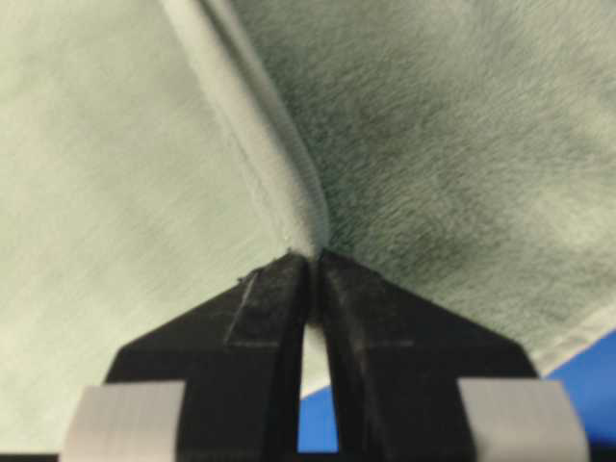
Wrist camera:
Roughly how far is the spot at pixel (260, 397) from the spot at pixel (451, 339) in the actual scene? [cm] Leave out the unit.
3.0
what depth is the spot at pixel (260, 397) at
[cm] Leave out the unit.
7.8
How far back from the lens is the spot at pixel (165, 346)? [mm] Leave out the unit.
86
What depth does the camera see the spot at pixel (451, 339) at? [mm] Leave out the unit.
90
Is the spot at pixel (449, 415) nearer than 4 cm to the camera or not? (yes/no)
No.
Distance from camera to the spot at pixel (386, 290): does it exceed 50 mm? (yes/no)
Yes.
